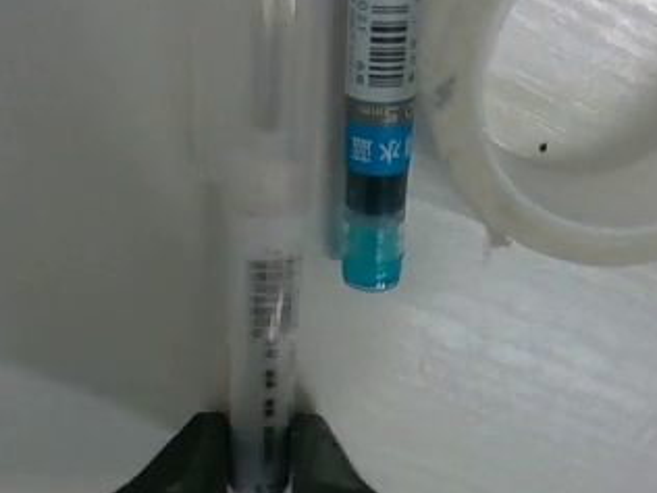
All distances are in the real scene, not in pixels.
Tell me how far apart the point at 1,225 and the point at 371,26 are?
6.5cm

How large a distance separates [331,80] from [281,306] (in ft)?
0.117

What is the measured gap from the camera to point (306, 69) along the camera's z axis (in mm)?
117

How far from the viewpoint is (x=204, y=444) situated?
12.3cm

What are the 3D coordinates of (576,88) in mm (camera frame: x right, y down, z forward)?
(35, -22, 119)

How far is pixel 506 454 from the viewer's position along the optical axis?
0.489 ft

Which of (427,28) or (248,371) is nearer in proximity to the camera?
(427,28)

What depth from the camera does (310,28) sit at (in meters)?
0.114

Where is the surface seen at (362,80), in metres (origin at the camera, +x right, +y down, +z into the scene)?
(0.004, -0.022, 0.111)

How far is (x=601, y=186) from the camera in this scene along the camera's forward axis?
12.2 centimetres

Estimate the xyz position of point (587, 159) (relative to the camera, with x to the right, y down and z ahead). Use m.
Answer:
(0.038, -0.013, 0.123)

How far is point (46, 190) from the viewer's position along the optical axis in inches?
4.89

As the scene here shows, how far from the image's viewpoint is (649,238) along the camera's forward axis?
0.111m

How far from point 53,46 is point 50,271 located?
0.036 m

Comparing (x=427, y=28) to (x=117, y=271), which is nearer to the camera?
(x=427, y=28)

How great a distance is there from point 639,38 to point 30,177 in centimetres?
9.0

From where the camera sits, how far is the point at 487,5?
9.8 cm

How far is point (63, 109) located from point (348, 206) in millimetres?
44

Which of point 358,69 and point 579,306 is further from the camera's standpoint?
point 579,306

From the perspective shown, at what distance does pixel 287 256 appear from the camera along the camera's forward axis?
0.413ft

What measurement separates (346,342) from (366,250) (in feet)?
0.070
